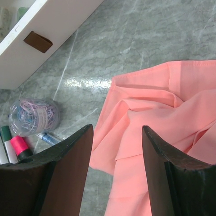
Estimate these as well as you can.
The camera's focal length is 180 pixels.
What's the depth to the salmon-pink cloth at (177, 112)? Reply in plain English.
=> In this image, the depth of the salmon-pink cloth at (177, 112) is roughly 192 mm.
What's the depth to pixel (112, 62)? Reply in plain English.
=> In this image, the depth of pixel (112, 62) is roughly 272 mm.
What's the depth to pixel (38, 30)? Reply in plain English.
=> In this image, the depth of pixel (38, 30) is roughly 257 mm.
